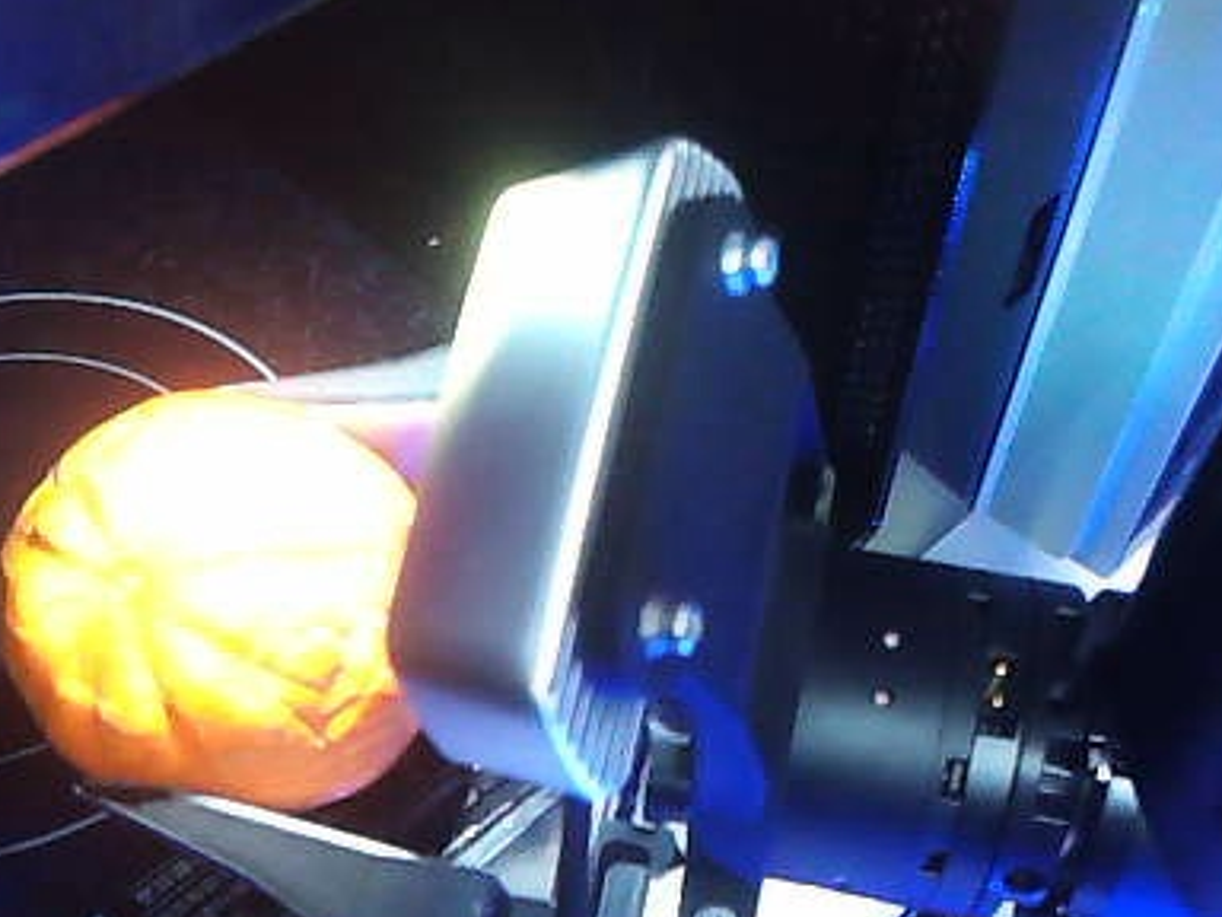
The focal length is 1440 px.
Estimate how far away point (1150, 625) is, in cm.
19.6
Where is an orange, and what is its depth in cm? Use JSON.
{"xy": [202, 558], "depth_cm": 22.5}
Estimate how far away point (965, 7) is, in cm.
22.1
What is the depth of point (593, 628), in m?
0.140
